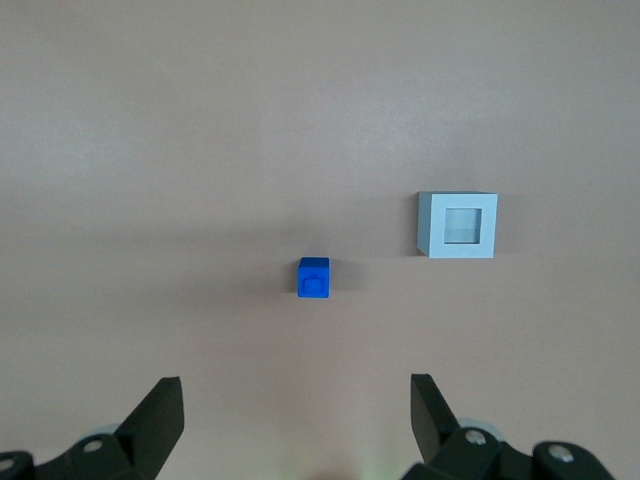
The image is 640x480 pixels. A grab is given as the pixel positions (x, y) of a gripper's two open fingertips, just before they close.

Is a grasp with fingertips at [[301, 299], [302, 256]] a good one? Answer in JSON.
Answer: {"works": true}

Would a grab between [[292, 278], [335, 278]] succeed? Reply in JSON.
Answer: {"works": true}

